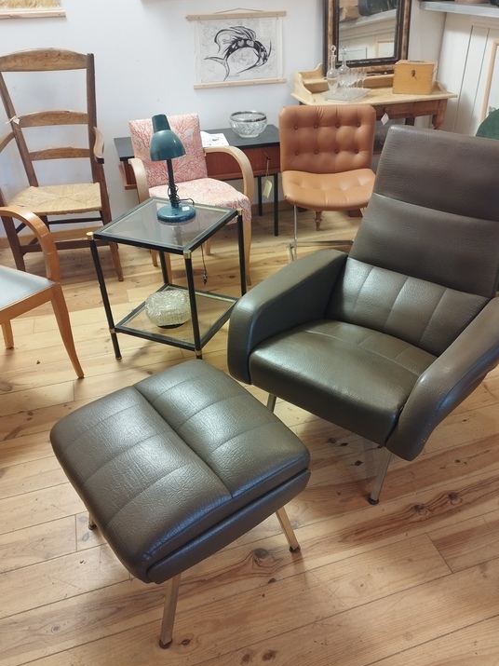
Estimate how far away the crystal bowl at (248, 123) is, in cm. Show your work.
Edge pixels: (230, 124), (267, 124)
Actual span ≈ 22.6 cm
Apparent span = 267 − 230 = 37 px
Focal length ≈ 520 px
Depth = focal length × actual span ÷ apparent span = 520 × 22.6 ÷ 37 = 317.6 cm
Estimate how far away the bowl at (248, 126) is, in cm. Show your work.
Edge pixels: (230, 124), (267, 124)
Actual span ≈ 22.5 cm
Apparent span = 267 − 230 = 37 px
Depth = focal length × actual span ÷ apparent span = 520 × 22.5 ÷ 37 = 316.2 cm
